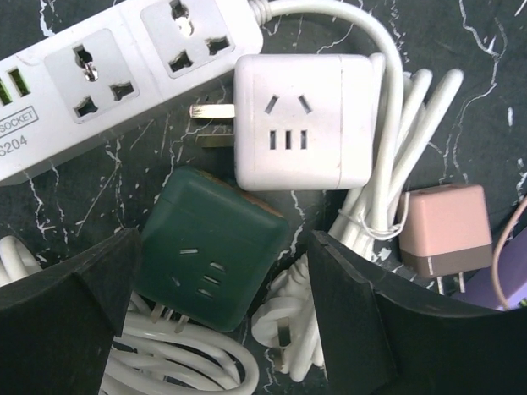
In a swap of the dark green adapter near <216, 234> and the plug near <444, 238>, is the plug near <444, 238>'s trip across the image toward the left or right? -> Left.
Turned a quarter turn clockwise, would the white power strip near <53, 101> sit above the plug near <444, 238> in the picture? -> Yes.
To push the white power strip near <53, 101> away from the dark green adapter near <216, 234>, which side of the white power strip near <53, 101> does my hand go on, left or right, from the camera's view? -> Right.
